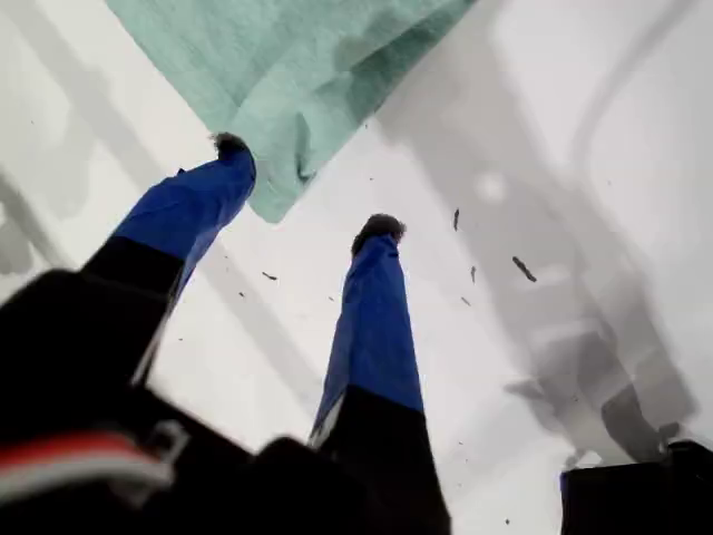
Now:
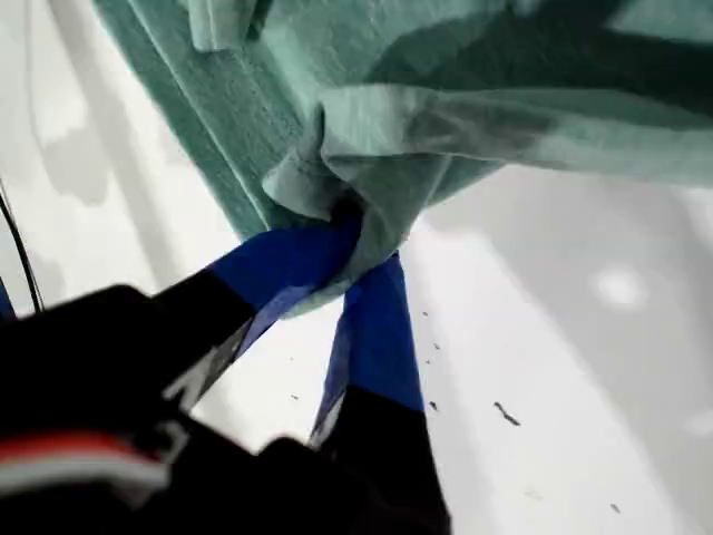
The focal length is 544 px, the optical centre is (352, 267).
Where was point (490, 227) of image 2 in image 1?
[201, 128]
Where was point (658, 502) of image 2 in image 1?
[338, 245]
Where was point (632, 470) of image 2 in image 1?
[319, 233]
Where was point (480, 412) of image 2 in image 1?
[253, 249]
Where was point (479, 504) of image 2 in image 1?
[282, 317]
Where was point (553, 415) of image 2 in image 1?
[278, 225]
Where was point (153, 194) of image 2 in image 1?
[44, 213]
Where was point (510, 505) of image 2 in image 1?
[293, 304]
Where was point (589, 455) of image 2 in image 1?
[302, 238]
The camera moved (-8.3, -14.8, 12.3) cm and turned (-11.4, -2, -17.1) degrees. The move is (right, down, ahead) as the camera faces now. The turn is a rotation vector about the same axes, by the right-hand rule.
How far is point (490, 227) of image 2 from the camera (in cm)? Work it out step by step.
In image 1: (201, 128)
Lens distortion: small
Corrected for the turn = (201, 128) rotated by (11.4, 2, 17.1) degrees = (277, -32)
Parallax in y = -32 − 227 = -259 px
Pixels from centre = -32 − 267 = -299 px
Depth = (focal length × move down − pixels from centre × move ahead) / parallax = (544 × (-14.8) − (-299) × 12.3) / (-259) = (-8051.2 − (-3677.7)) / (-259) = -4373.5 / (-259) = 16.9 cm
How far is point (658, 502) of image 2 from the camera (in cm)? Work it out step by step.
In image 1: (338, 245)
Lens distortion: small
Corrected for the turn = (338, 245) rotated by (11.4, 2, 17.1) degrees = (380, 135)
Parallax in y = 135 − 502 = -367 px
Pixels from centre = 135 − 267 = -132 px
Depth = (focal length × move down − pixels from centre × move ahead) / parallax = (544 × (-14.8) − (-132) × 12.3) / (-367) = (-8051.2 − (-1623.6)) / (-367) = -6427.6 / (-367) = 17.5 cm
